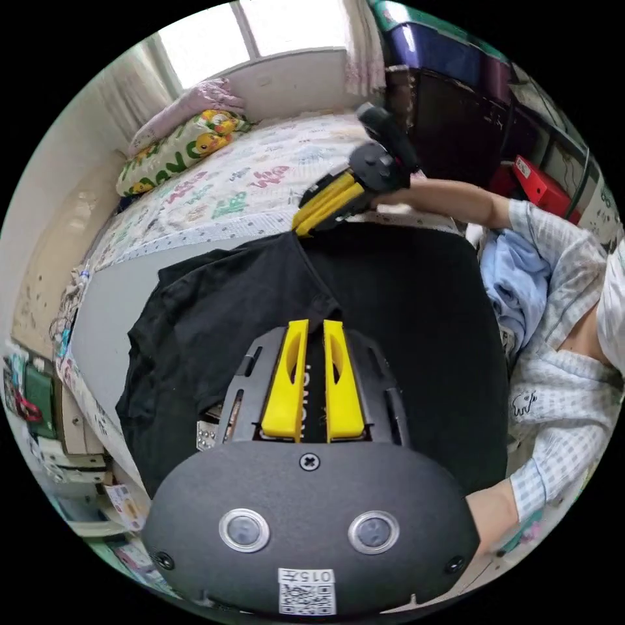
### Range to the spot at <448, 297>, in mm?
244 millimeters

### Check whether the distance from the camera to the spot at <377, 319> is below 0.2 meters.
No

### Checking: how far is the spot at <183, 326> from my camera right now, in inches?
11.8 inches

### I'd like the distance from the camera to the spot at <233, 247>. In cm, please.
36.5 centimeters

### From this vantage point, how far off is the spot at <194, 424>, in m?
0.237 meters

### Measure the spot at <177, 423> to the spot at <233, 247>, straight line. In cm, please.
37.3 centimeters

